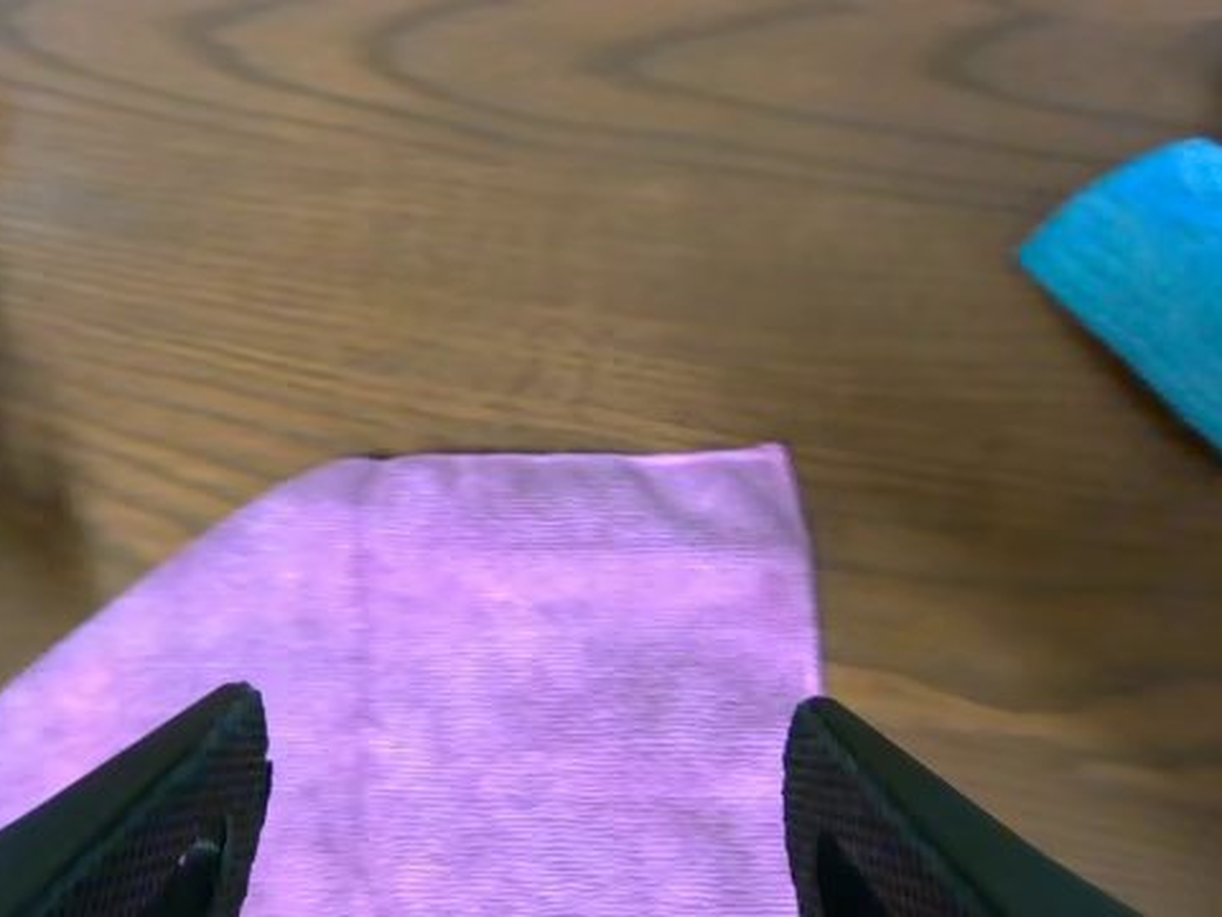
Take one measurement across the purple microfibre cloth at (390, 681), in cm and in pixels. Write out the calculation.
Physical span ≈ 26.9 cm
Endpoints: (14, 681), (821, 681)
Apparent span = 821 - 14 = 807 px
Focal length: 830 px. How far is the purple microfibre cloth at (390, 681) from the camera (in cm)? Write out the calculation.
Depth = focal length × physical span / apparent span = 830 × 26.9 / 807 = 27.7 cm
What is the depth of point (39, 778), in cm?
27.6
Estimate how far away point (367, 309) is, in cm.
32.3
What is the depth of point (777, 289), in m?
0.302
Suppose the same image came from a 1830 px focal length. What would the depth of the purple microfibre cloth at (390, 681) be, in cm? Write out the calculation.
Depth = focal length × physical span / apparent span = 1830 × 26.9 / 807 = 61.0 cm
